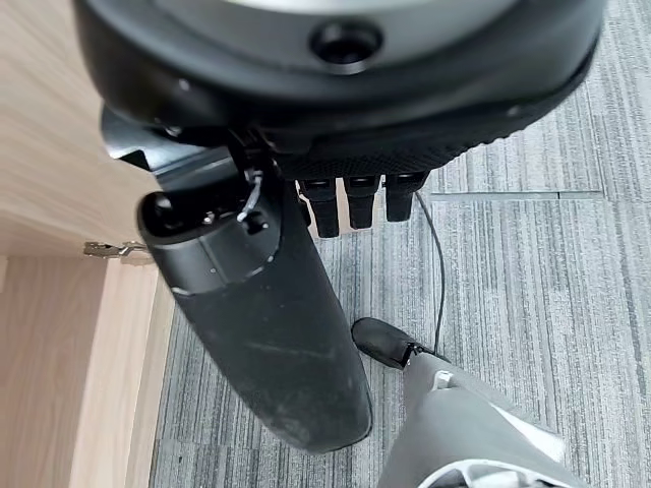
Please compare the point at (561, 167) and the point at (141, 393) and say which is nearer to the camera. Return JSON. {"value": "point at (141, 393)"}
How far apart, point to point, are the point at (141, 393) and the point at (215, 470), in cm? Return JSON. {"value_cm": 18.9}
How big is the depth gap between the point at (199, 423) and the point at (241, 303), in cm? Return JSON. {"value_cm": 46.7}
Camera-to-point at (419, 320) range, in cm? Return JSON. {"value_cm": 57.5}
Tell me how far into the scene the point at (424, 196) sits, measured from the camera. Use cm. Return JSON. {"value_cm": 62.8}
